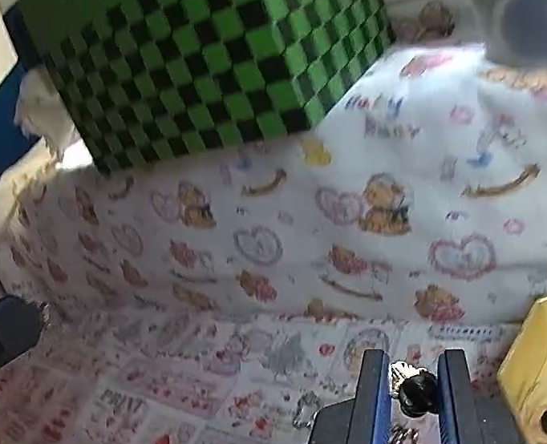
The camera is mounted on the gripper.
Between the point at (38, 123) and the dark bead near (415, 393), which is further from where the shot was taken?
The point at (38, 123) is more distant.
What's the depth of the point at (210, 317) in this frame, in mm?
The point at (210, 317) sits about 382 mm away.
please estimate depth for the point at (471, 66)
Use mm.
It's roughly 206 mm from the lens.
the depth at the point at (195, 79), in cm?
It's 23.4 cm away.
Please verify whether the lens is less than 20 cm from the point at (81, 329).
no
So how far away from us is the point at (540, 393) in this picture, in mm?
Close to 205 mm.
